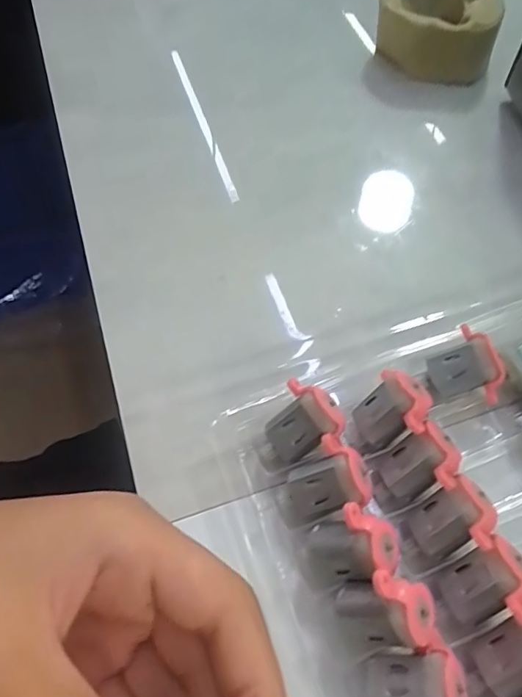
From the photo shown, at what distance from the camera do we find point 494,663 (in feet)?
0.535

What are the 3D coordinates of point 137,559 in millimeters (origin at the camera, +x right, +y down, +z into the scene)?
(-31, 53, 133)

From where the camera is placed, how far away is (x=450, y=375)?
0.695 ft

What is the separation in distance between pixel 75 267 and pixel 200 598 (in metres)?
1.064

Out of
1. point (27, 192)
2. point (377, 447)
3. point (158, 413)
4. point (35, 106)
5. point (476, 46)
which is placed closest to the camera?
point (377, 447)

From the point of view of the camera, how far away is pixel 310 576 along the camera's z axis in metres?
0.187

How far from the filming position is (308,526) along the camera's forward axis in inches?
7.51

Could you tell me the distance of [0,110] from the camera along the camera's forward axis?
2.380 feet

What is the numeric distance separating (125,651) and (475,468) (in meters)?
0.143

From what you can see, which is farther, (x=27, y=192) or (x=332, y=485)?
(x=27, y=192)

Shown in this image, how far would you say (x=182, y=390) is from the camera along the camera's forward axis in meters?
0.231

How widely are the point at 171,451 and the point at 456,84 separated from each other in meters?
0.284

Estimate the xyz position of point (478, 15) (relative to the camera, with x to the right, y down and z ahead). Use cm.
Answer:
(12.8, -19.6, 30.6)

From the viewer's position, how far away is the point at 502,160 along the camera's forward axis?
0.979 feet

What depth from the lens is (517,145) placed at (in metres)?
0.301

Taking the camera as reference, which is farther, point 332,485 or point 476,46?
point 476,46

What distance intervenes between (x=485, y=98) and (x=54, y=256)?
35.75 inches

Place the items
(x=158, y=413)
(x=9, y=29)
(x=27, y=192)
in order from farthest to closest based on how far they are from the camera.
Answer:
(x=27, y=192) > (x=9, y=29) > (x=158, y=413)

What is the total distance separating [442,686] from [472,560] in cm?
4.0

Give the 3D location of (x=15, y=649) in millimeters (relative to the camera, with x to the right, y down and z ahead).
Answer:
(-53, 65, 115)

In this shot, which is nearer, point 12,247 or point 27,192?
point 27,192

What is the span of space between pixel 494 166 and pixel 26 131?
2.277 feet

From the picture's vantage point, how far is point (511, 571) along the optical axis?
16.5 cm
